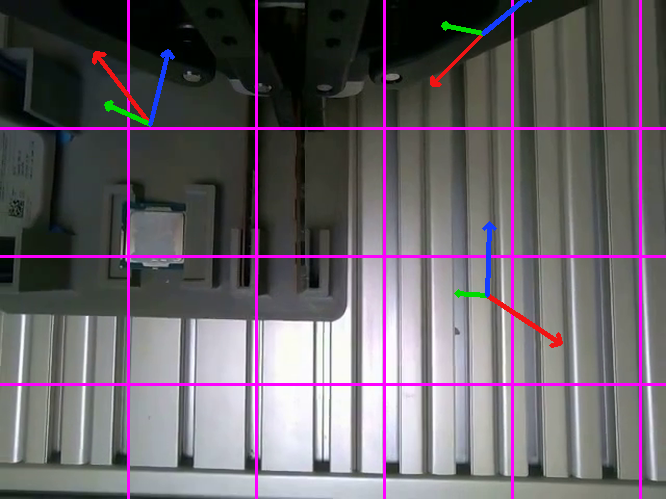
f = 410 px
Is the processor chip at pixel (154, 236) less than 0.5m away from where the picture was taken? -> yep
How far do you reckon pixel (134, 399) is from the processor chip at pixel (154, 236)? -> 0.097m
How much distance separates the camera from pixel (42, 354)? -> 0.241m
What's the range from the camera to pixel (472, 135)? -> 0.237m
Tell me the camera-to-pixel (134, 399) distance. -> 0.237m
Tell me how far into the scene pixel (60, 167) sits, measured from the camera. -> 0.239m
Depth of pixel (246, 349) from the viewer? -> 0.236m
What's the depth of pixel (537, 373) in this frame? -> 0.229m
